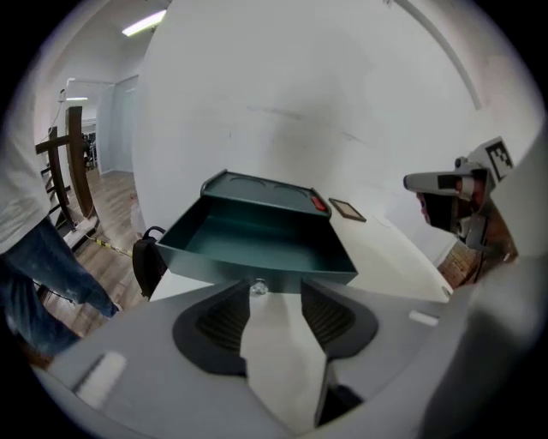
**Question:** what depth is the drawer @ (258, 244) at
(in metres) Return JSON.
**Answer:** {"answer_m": 0.220}

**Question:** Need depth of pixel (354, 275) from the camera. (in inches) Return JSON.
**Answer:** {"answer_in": 5.5}

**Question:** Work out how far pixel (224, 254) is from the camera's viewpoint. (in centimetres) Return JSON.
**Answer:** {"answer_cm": 18.7}

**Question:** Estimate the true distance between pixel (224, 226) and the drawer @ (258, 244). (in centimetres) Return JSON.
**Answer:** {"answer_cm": 7.4}

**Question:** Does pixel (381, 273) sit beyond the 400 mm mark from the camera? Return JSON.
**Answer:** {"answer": false}

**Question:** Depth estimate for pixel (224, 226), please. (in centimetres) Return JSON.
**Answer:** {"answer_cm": 23.5}

